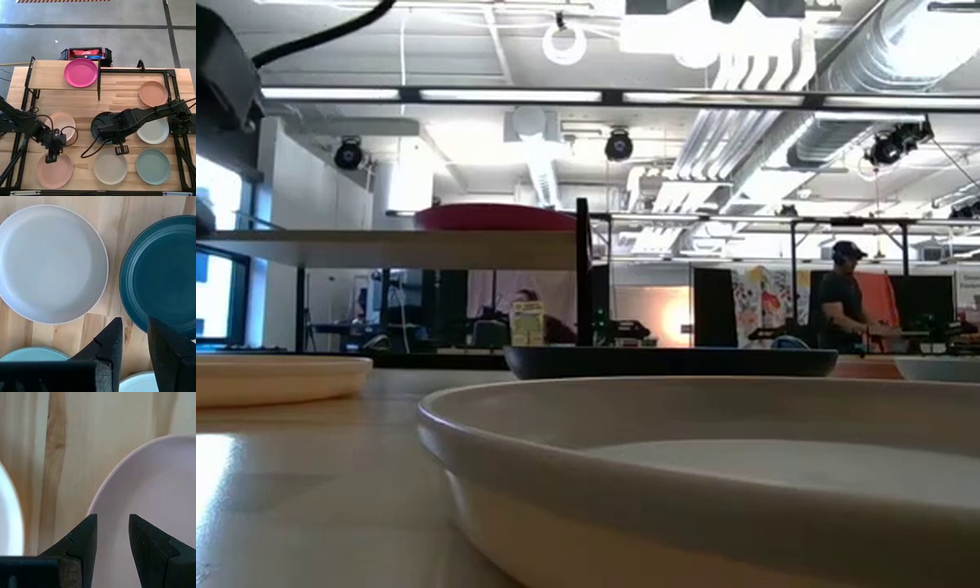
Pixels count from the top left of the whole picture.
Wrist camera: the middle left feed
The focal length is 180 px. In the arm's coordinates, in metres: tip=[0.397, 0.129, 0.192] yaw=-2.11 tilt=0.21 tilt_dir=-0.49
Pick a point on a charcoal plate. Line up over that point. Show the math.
Charcoal plate: at (184, 275)
Going straight down, the gripper lands at: (126, 289)
Gap right in the picture ≈ 0.097 m
Gap up in the picture ≈ 0.023 m
Picture right, in the arm's axes = (cos(yaw), sin(yaw)) = (cos(-2.11), sin(-2.11)) = (-0.513, -0.858)
Picture up, in the arm's axes = (-sin(yaw), cos(yaw)) = (0.858, -0.513)
Move = gap right × picture right + gap up × picture up = 0.097 × (-0.513, -0.858) + 0.023 × (0.858, -0.513) = (-0.030, -0.095) m
Goal = tip + move = (0.397, 0.129) + (-0.030, -0.095) = (0.367, 0.034) m
Distance to move = √((-0.030)² + (-0.095)²) = 0.100 m
Lined up already (within 0.02 m)? 0.100 ≥ 0.02, so no
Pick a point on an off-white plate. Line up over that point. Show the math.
Off-white plate: at (47, 265)
Going straight down, the gripper lands at: (126, 289)
Gap right in the picture ≈ -0.132 m
Gap up in the picture ≈ 0.039 m
Picture right, in the arm's axes = (cos(yaw), sin(yaw)) = (cos(-2.11), sin(-2.11)) = (-0.513, -0.858)
Picture up, in the arm's axes = (-sin(yaw), cos(yaw)) = (0.858, -0.513)
Move = gap right × picture right + gap up × picture up = -0.132 × (-0.513, -0.858) + 0.039 × (0.858, -0.513) = (0.101, 0.093) m
Goal = tip + move = (0.397, 0.129) + (0.101, 0.093) = (0.498, 0.222) m
Distance to move = √(0.101² + 0.093²) = 0.137 m
Lined up already (within 0.02 m)? 0.137 ≥ 0.02, so no
